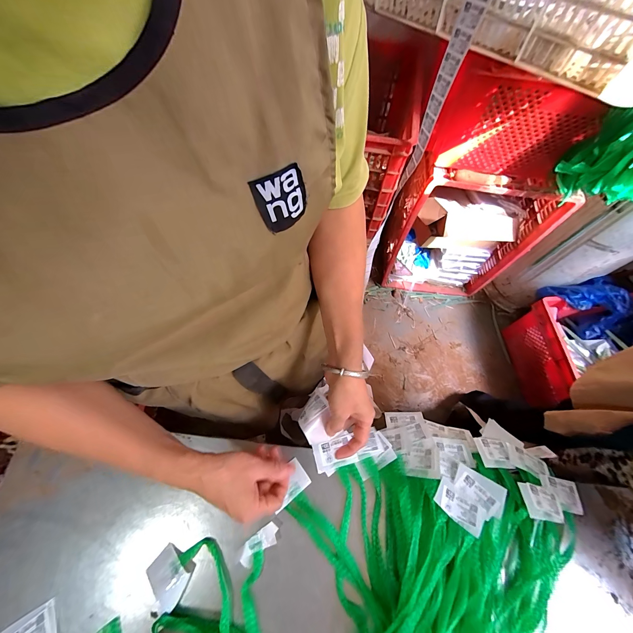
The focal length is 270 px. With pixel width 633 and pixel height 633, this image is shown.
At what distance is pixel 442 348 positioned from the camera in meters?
1.37

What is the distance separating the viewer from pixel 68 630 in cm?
32.1

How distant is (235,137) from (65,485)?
51.3 centimetres

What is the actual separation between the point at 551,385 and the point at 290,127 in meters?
1.41

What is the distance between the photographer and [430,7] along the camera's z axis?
52.9 centimetres

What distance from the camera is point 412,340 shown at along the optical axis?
1360 millimetres

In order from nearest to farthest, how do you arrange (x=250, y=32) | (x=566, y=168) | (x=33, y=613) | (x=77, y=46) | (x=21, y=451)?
(x=77, y=46), (x=250, y=32), (x=33, y=613), (x=21, y=451), (x=566, y=168)

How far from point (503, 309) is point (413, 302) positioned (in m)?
0.46

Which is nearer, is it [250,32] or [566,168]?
[250,32]

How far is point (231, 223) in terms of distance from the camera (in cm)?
18.8

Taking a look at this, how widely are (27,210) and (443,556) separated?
0.48 meters

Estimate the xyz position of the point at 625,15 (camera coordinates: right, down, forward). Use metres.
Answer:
(0.442, -0.431, 0.390)

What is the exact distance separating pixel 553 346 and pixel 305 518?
1.20 meters

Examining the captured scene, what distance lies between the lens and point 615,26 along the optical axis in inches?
15.79

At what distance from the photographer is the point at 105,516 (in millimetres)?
371

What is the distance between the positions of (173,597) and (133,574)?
0.06m

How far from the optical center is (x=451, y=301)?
4.799ft

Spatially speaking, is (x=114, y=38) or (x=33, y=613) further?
(x=33, y=613)

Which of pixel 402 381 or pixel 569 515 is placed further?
pixel 402 381

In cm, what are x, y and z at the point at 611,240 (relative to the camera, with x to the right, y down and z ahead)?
(103.8, -26.6, 95.8)

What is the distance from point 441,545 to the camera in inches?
12.89

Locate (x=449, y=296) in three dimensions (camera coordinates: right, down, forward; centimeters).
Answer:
(71.4, -10.6, 146.6)

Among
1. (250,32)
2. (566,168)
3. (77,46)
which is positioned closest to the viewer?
(77,46)
